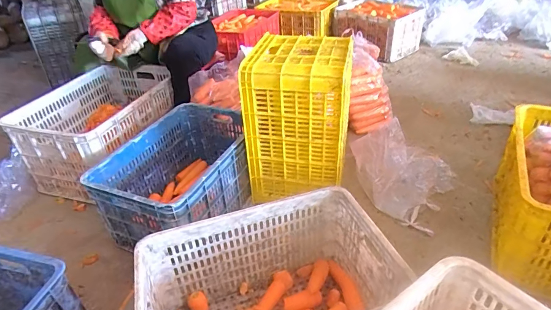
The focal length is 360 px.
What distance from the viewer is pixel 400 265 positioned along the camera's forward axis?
0.728 metres

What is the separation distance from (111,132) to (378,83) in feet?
3.659

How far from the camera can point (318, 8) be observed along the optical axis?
2.530 metres

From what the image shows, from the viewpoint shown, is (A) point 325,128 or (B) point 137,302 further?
(A) point 325,128

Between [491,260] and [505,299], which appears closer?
[505,299]

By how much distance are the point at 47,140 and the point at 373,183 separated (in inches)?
46.69

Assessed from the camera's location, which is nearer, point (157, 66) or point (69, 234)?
point (69, 234)

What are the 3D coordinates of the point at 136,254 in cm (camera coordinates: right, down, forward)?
(-30.0, 21.5, 77.6)

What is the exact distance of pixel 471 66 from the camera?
2.291 m

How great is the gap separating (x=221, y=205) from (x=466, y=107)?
1381 millimetres

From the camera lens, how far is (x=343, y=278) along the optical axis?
3.273ft

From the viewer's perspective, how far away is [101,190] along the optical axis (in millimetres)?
1020

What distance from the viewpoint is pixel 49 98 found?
154.6cm

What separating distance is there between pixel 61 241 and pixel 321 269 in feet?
2.986

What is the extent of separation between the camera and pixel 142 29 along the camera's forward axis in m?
1.523

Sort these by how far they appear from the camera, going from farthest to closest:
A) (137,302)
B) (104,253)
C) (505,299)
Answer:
(104,253), (137,302), (505,299)

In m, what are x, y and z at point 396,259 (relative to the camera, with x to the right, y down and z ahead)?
(0.249, 0.215, 0.738)

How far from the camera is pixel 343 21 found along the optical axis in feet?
8.185

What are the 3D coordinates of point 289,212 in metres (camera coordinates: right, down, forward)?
(0.036, 0.148, 0.924)

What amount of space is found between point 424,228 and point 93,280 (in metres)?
1.047

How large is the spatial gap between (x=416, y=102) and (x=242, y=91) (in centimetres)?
118.2

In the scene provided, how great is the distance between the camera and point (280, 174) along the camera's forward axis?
1224 mm

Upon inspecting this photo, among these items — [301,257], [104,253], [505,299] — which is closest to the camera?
[505,299]
